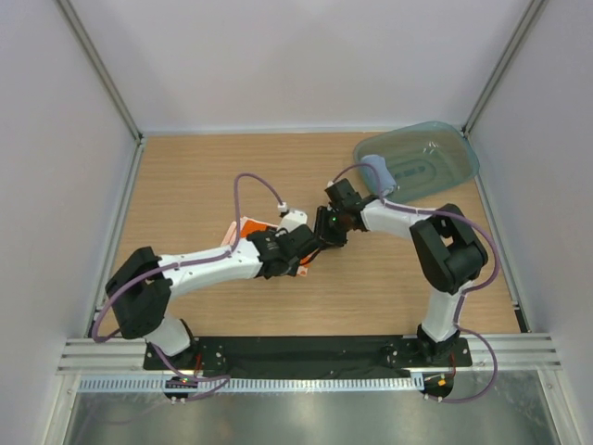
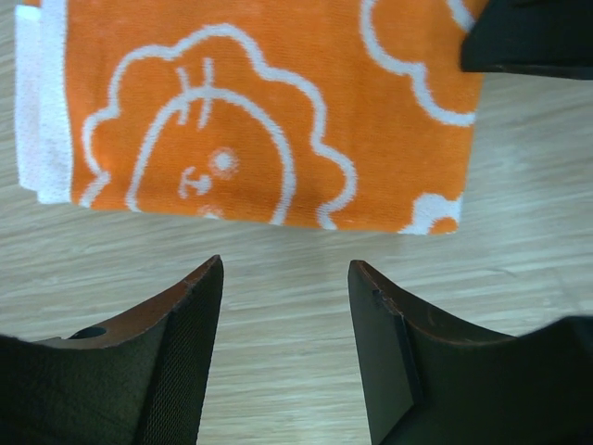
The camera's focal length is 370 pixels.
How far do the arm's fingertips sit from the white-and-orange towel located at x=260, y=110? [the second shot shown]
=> 8.8 cm.
